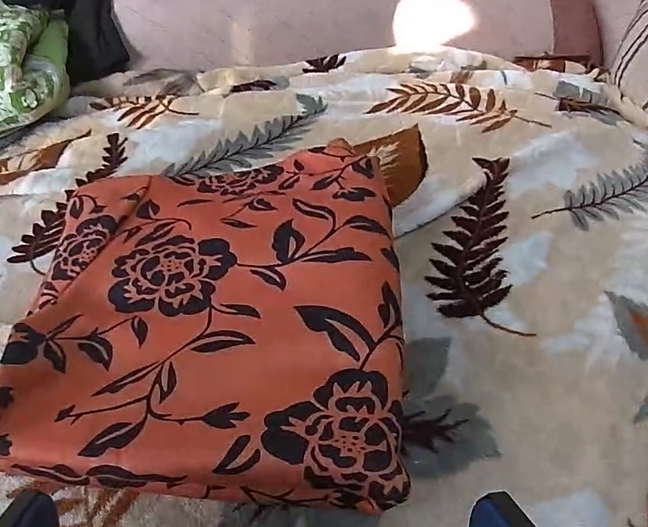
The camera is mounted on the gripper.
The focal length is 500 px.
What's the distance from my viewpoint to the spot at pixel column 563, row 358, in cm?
30.5 cm
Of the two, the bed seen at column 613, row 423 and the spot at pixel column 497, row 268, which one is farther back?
The spot at pixel column 497, row 268
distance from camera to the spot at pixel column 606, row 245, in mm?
389 mm
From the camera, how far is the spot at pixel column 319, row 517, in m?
0.237 m
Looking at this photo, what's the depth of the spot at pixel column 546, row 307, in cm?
34.0 cm
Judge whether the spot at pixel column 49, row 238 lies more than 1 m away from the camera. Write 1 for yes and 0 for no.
0
